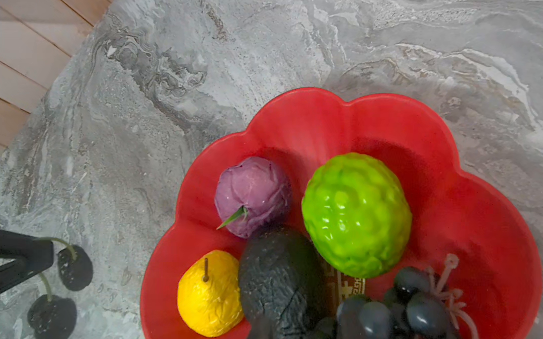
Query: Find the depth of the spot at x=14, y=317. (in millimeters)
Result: Roughly 416 millimeters.
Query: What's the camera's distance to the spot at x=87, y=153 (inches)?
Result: Approximately 18.3 inches.
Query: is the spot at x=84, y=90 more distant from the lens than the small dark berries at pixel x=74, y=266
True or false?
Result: True.
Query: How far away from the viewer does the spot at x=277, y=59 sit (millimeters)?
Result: I'd say 359 millimeters.
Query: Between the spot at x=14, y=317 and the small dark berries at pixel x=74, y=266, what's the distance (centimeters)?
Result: Close to 9.1 centimeters.
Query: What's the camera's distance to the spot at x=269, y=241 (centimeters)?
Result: 23.0 centimeters, roughly.
